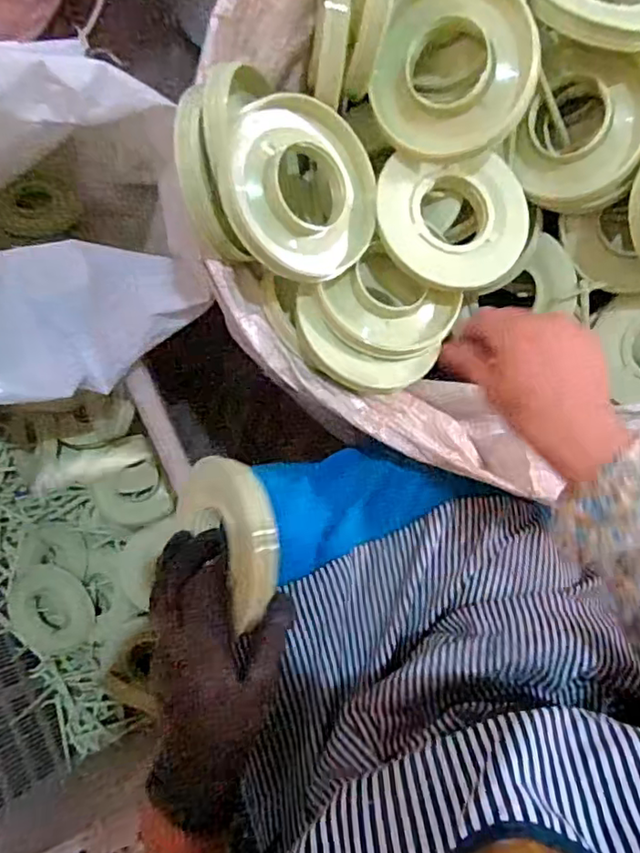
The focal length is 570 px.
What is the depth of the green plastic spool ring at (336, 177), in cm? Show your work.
Edge pixels: (297, 95), (297, 283)
True size ≈ 14.5 cm
Apparent size = 283 - 95 = 188 px
Distance = focal length * true size / apparent size = 570 * 14.5 / 188 = 44.0 cm
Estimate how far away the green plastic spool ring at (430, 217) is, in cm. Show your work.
Edge pixels: (377, 224), (530, 224)
True size ≈ 12.8 cm
Apparent size = 530 - 377 = 153 px
Distance = focal length * true size / apparent size = 570 * 12.8 / 153 = 47.7 cm
